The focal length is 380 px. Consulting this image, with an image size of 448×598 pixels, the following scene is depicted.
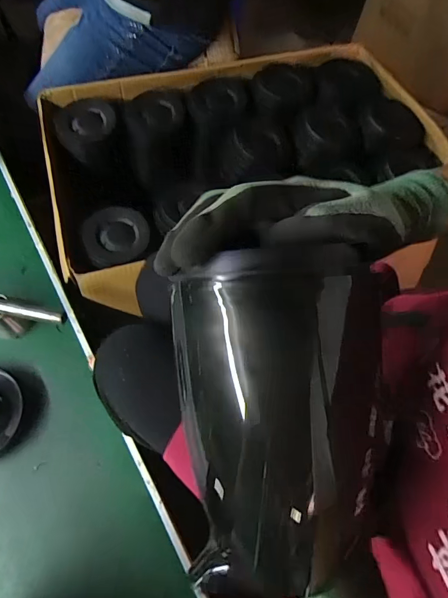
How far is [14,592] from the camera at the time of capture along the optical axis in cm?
42.2

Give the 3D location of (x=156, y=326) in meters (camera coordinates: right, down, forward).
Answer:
(-0.093, 0.036, 0.512)

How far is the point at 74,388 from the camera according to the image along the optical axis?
0.532 m

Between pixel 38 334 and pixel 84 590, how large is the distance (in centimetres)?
32.2

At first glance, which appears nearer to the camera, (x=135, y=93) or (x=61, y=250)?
(x=61, y=250)

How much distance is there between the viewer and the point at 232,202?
212mm

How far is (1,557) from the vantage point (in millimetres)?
434

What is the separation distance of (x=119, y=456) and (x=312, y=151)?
0.655 m

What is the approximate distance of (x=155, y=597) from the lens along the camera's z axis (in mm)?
455

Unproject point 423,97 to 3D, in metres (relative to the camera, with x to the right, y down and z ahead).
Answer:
(0.789, -0.808, 1.584)

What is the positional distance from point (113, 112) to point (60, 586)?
2.380ft

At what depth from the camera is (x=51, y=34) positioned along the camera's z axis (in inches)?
39.49

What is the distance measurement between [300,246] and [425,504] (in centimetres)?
21.5

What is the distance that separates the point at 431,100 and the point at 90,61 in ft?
4.489

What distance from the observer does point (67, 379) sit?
53.3cm

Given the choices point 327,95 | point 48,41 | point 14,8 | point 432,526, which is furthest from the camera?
point 14,8

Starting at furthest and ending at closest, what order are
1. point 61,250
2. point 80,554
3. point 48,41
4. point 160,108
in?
1. point 48,41
2. point 160,108
3. point 61,250
4. point 80,554

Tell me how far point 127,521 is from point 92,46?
0.898 m

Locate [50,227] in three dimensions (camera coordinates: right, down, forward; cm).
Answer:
(-31.9, -13.1, 67.5)

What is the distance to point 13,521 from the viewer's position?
0.449 meters

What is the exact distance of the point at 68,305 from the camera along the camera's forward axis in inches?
22.25

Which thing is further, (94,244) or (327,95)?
(327,95)
